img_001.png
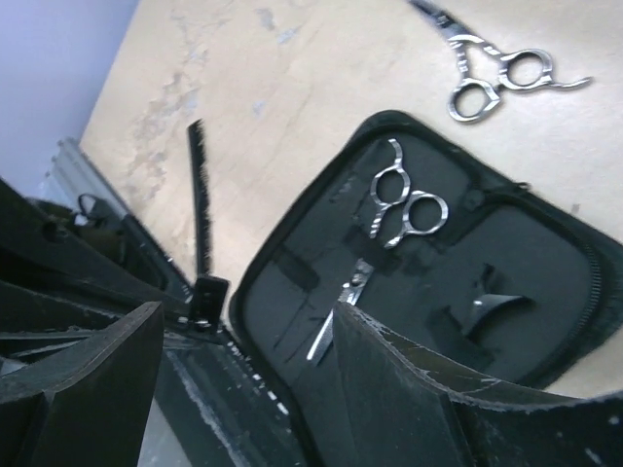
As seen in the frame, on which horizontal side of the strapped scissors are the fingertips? left
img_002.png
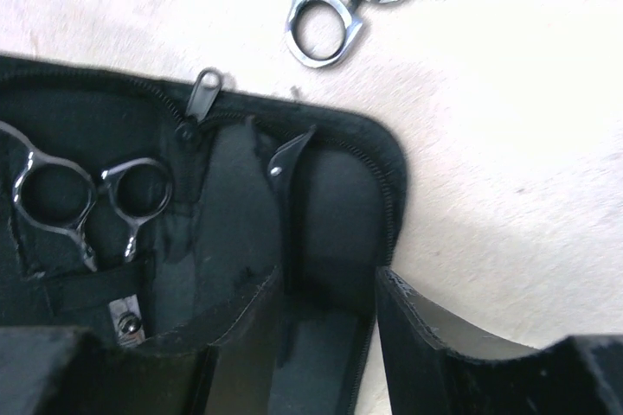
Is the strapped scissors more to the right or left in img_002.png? left
